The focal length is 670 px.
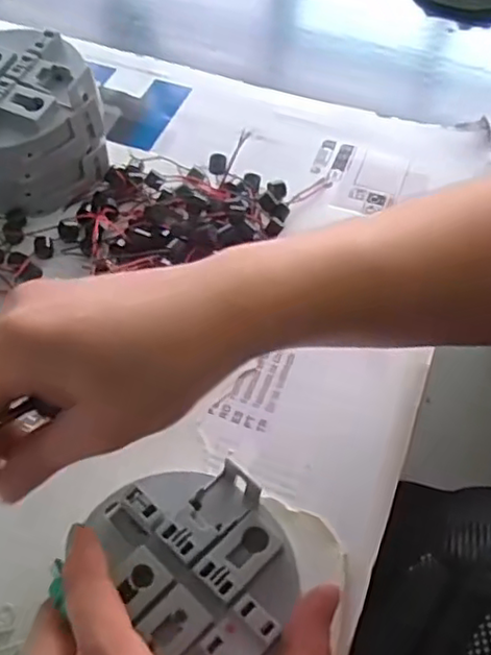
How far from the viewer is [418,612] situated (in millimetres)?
382

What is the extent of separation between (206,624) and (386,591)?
15.6cm

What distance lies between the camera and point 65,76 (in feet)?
1.34

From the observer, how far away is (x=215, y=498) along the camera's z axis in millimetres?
317

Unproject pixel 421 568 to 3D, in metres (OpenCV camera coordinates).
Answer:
(0.103, 0.142, 0.396)

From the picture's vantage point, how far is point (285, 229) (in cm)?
41.9

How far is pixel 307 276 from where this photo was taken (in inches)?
10.72

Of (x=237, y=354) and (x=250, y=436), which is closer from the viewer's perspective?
(x=237, y=354)

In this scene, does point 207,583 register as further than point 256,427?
No

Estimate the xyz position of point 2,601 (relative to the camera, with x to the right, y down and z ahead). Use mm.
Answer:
(-111, 125, 298)

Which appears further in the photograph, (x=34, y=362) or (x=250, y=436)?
(x=250, y=436)

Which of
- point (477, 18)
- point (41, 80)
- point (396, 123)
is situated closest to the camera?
point (41, 80)

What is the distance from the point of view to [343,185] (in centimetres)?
46.6

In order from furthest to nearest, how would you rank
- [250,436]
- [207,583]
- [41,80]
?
[41,80], [250,436], [207,583]

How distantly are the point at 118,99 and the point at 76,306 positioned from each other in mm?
303

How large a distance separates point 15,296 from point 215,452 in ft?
0.45

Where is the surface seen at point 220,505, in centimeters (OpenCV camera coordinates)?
(-1.2, 8.4, 31.5)

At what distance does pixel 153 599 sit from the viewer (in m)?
0.28

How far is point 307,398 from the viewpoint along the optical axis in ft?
1.20

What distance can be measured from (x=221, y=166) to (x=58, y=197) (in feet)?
0.35

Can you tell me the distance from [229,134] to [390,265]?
244 millimetres

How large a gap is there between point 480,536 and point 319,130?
11.67 inches

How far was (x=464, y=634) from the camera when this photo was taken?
0.37 metres
